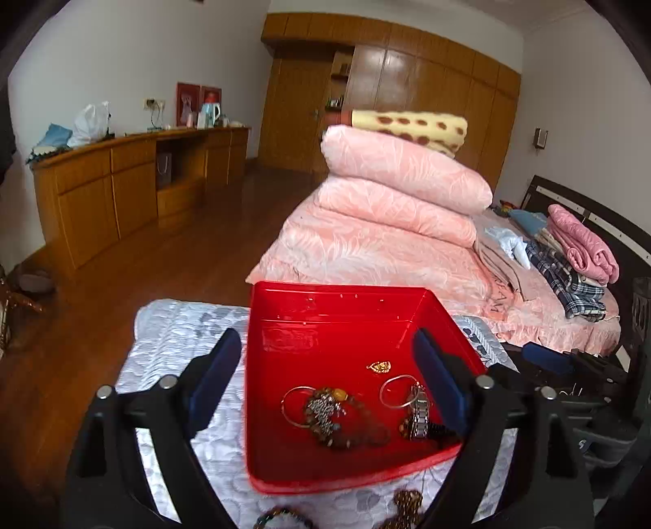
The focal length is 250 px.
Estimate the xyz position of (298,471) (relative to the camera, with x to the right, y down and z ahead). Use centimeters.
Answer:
(-2.7, 18.4, 16.9)

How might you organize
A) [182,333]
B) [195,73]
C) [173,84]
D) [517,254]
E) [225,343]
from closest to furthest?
[225,343] → [182,333] → [517,254] → [173,84] → [195,73]

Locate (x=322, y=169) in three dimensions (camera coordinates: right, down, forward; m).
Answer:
(-0.071, -1.473, 3.591)

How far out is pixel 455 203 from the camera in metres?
0.800

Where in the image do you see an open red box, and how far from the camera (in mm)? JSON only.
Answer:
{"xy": [346, 317], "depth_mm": 349}

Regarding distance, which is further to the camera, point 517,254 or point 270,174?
point 270,174

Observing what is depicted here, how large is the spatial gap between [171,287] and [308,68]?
3.707 meters

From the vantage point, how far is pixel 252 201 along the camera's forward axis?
2.183 m

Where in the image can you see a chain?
[323,411]

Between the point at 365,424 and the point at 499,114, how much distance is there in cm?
385.5

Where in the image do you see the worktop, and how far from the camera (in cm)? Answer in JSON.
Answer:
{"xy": [175, 337], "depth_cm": 26.7}

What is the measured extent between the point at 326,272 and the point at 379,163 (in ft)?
1.325

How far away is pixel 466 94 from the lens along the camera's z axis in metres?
2.331

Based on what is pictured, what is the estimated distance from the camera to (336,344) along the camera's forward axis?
31.9 cm

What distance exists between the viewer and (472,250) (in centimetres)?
88.0

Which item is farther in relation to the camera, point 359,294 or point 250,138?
point 250,138

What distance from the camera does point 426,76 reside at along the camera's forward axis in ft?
7.667

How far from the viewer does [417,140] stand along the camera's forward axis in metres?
0.776

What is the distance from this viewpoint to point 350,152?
2.547 ft

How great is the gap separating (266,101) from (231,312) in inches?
162.24
